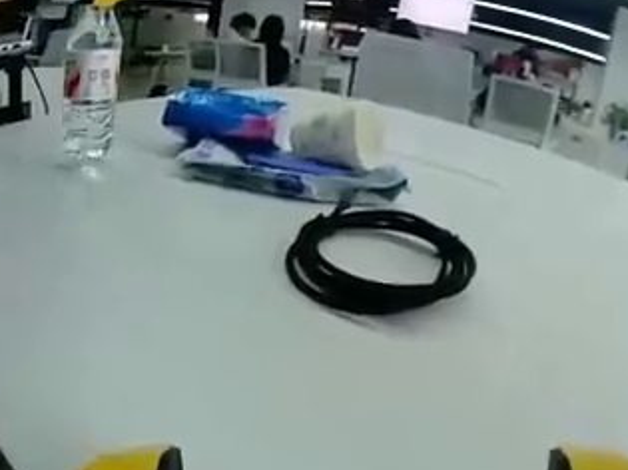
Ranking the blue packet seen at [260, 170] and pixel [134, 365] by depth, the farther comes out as the blue packet seen at [260, 170].
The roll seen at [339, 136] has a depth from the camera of 0.42 meters.
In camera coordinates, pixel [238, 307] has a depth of 0.22 meters.
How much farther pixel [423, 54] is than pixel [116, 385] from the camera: 1.38 meters.
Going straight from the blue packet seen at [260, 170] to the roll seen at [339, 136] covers 0.09 meters.
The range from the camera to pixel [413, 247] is 0.31 meters.
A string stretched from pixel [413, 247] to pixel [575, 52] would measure 6.07 meters.
